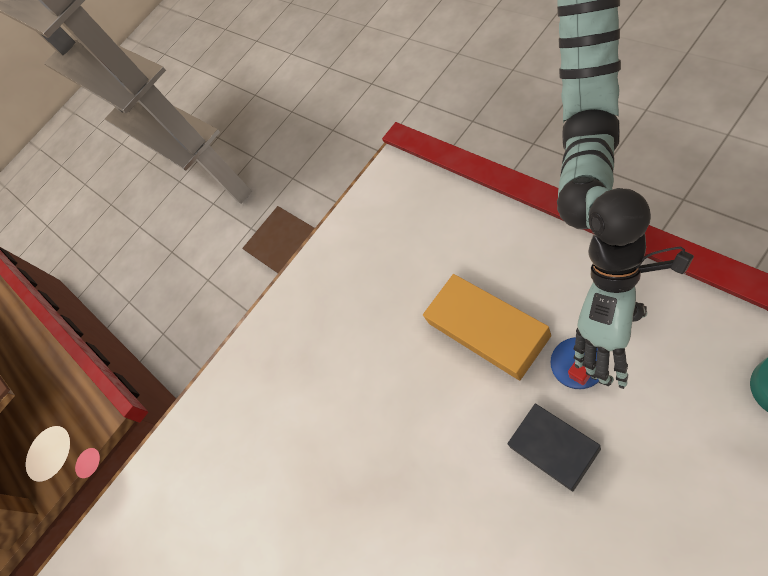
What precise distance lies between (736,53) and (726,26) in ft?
0.481

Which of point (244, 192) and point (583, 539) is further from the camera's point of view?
point (244, 192)

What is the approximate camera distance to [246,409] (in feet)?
4.297

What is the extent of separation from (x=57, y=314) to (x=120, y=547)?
1.102 m

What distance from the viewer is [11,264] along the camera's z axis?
229.1 cm

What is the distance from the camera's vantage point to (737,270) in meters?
1.063

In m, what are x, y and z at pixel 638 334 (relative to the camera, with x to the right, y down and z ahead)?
(0.471, 0.086, 1.089)

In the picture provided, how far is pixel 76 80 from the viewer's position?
2.339m

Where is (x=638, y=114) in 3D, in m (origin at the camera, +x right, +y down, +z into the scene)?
(0.961, -0.655, 2.224)

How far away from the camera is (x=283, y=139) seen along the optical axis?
2.846 metres

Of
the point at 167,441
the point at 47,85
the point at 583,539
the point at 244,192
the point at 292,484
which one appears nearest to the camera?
the point at 583,539

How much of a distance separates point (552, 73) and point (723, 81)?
63.2cm

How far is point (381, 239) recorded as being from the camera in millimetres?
1387

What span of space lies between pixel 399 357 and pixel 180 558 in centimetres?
60.8

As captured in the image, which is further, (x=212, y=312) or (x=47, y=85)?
(x=47, y=85)

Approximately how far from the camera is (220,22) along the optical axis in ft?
11.444

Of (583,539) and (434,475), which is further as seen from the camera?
(434,475)

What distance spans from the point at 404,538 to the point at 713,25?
2275 mm

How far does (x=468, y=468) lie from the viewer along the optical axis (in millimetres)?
1088

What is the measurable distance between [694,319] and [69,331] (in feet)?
6.105

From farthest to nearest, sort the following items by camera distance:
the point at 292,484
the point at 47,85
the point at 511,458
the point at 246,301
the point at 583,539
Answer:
the point at 47,85 > the point at 246,301 > the point at 292,484 > the point at 511,458 > the point at 583,539

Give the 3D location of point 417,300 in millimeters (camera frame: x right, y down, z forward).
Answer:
(73, 27, 1282)

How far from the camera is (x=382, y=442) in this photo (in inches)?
45.96
